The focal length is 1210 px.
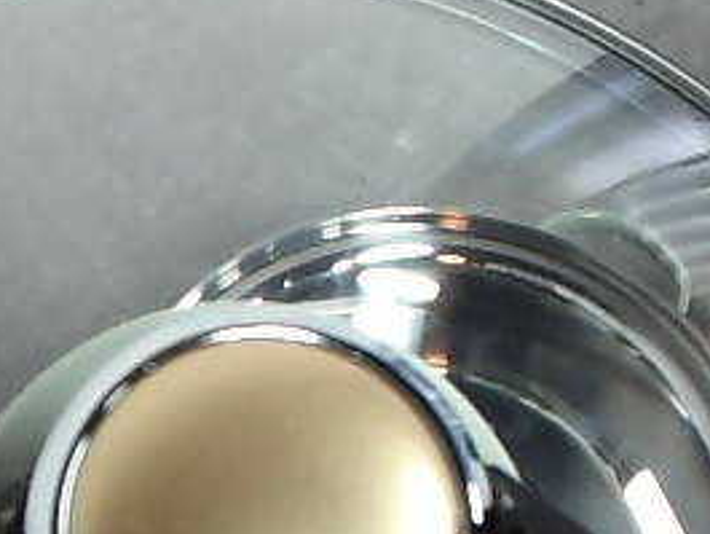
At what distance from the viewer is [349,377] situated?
0.114 meters

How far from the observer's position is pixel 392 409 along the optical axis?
0.372ft

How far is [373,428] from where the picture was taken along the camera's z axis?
112 mm

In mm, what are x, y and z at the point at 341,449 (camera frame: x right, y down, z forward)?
(-1, 17, 110)

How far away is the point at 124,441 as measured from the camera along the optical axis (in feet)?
0.357

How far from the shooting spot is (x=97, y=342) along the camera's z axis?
145 millimetres

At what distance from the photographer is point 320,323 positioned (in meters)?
0.117

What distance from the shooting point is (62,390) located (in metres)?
0.137

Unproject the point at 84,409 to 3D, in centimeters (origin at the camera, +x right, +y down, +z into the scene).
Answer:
(-2.5, 1.3, 11.1)

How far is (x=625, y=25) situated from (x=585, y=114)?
0.514 m

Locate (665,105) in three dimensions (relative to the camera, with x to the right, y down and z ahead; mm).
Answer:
(70, -37, 284)

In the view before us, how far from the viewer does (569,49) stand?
0.293m

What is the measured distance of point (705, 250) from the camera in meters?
0.282
